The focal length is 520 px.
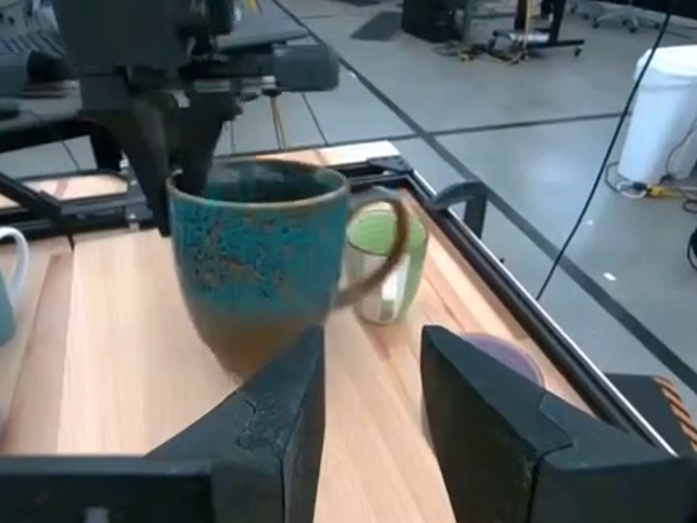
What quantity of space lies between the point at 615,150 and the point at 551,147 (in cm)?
34.6

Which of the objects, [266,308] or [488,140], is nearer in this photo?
[266,308]

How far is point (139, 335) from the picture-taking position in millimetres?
358

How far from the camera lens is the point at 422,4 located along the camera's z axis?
4644mm

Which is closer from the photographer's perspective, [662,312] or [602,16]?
[662,312]

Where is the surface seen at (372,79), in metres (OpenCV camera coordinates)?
(0.179, -1.380, 3.987)

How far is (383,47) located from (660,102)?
283.6 centimetres

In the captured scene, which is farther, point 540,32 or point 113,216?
point 540,32

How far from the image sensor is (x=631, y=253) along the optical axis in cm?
219.7

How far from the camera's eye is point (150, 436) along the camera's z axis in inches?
11.63

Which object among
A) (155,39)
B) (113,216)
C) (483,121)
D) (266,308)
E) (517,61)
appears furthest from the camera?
(517,61)

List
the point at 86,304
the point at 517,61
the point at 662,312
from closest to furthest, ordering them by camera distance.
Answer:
the point at 86,304
the point at 662,312
the point at 517,61

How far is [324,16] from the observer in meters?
5.30

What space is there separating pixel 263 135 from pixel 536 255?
5.548ft

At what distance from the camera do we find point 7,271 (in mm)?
646

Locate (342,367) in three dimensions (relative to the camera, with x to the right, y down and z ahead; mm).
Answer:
(-5, 69, 343)

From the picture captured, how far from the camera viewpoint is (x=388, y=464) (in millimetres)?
287

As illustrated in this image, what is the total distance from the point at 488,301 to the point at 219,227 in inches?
17.25

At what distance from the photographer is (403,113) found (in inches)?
134.51

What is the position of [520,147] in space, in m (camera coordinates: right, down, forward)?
(0.978, -0.652, 3.027)

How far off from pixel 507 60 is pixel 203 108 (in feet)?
15.23

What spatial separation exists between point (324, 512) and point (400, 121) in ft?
10.48

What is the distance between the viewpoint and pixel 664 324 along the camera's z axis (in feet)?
6.07
